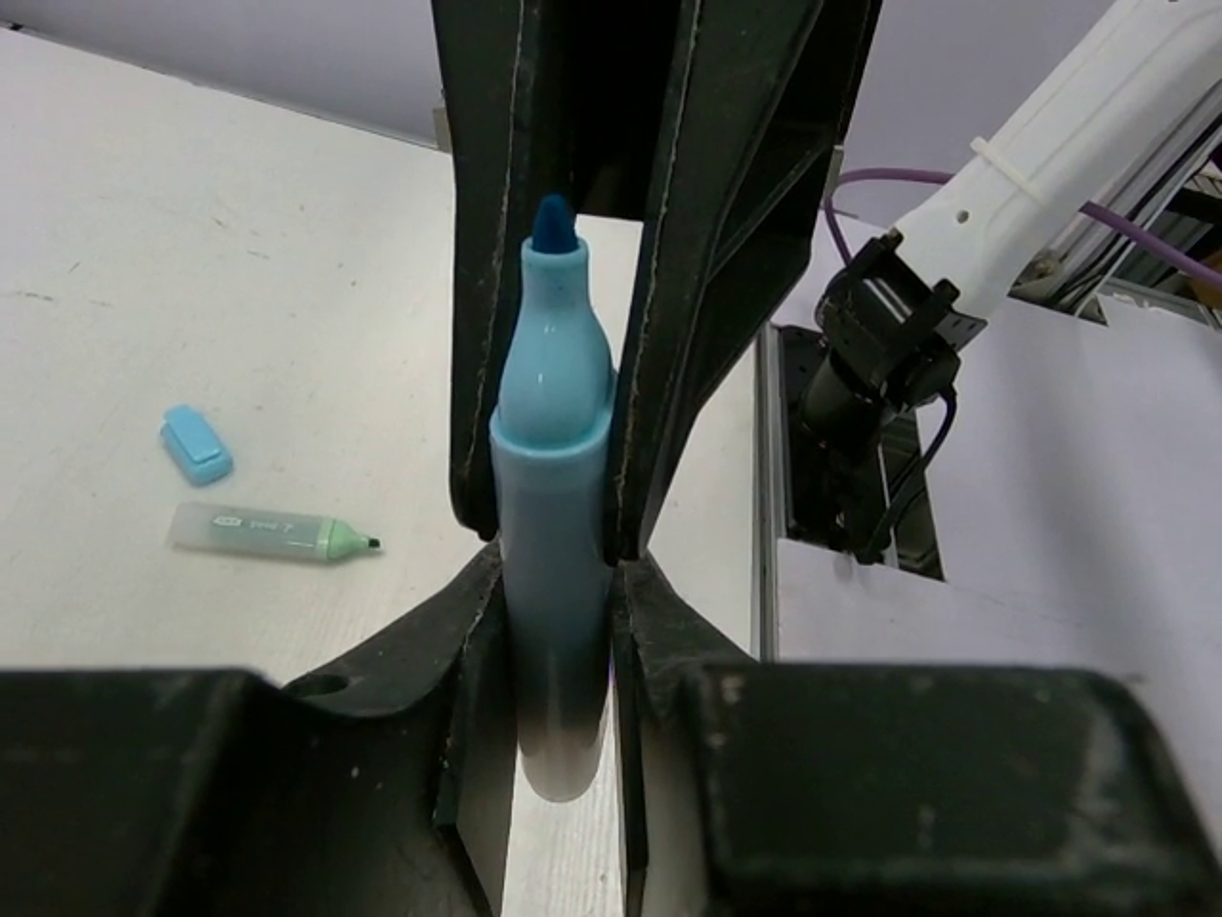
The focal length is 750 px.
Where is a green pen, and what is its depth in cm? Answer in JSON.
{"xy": [201, 526], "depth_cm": 38.5}
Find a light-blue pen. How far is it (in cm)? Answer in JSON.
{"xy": [548, 430], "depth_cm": 8.5}
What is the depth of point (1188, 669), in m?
0.49
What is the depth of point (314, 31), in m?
0.64
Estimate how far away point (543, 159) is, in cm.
10.6
